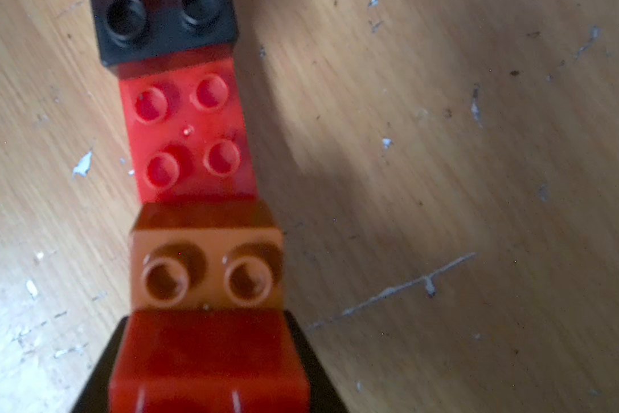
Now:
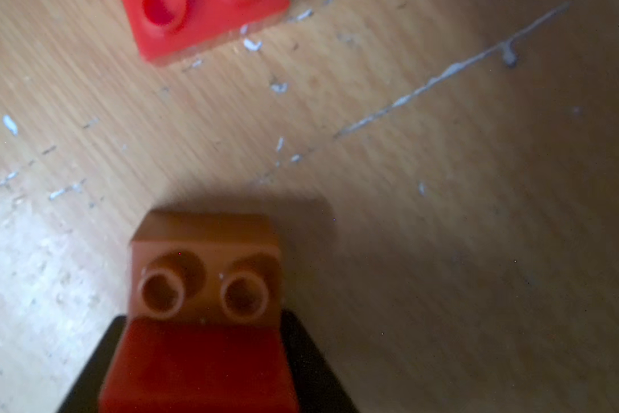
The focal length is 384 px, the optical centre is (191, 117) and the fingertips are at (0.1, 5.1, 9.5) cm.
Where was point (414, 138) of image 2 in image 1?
[355, 343]
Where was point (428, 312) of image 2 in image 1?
out of view
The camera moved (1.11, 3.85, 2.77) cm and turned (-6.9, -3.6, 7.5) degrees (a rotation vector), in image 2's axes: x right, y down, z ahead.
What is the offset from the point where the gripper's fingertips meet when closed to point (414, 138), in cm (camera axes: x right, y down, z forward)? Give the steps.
In image 1: (355, 343)
Lens distortion: small, but non-square pixels can throw off triangulation
Depth by eye ≈ 9.5 cm
Right of the camera = (x − centre x) × depth ÷ focal length = (414 − 191) × 9.5 ÷ 384 = 5.5 cm
Down from the camera = (y − centre y) × depth ÷ focal length = (138 − 117) × 9.5 ÷ 384 = 0.5 cm
Offset = (right, down, depth) − fingertips = (5.5, 0.5, 9.5) − (0.1, 5.1, 9.5) = (5.4, -4.6, 0.0) cm
Between the fingers? no
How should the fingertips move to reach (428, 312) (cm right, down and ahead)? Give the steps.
In image 1: out of view, so can't triangulate
Depth by eye ≈ 9.7 cm
Right of the camera ≈ 6.0 cm
Down from the camera ≈ 4.6 cm
Offset = (right, down, depth) − fingertips = (6.0, 4.6, 9.7) − (0.1, 5.1, 9.5) = (5.9, -0.5, 0.2) cm
Between the fingers? no
